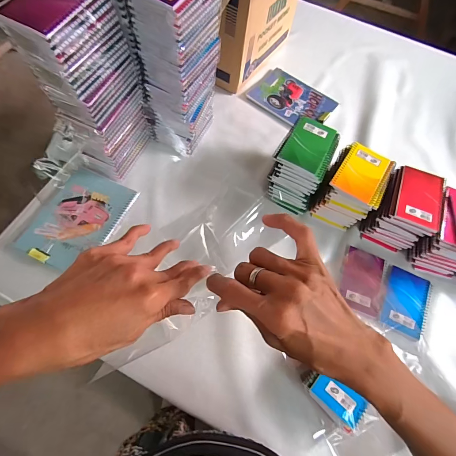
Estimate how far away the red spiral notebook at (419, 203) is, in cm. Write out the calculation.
Endpoints: (428, 172), (419, 229)
Actual size ≈ 11.3 cm
Size in pixels = √((428 − 419)² + (229 − 172)²) = 58 px
Focal length ≈ 300 px
Distance from the camera = focal length × actual size ÷ size in pixels = 300 × 11.3 ÷ 58 = 58.4 cm
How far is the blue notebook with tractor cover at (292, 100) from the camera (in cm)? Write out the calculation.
Endpoints: (257, 81), (325, 120)
Actual size ≈ 21.8 cm
Size in pixels = √((325 − 257)² + (120 − 81)²) = 78 px
Distance from the camera = focal length × actual size ÷ size in pixels = 300 × 21.8 ÷ 78 = 83.8 cm
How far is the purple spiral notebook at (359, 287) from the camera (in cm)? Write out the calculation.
Endpoints: (365, 251), (358, 312)
Actual size ≈ 12.7 cm
Size in pixels = √((365 − 358)² + (312 − 251)²) = 61 px
Distance from the camera = focal length × actual size ÷ size in pixels = 300 × 12.7 ÷ 61 = 62.5 cm
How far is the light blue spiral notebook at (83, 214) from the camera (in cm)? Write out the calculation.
Endpoints: (110, 179), (43, 263)
Actual size ≈ 22.5 cm
Size in pixels = √((110 − 43)² + (263 − 179)²) = 107 px
Distance from the camera = focal length × actual size ÷ size in pixels = 300 × 22.5 ÷ 107 = 63.1 cm
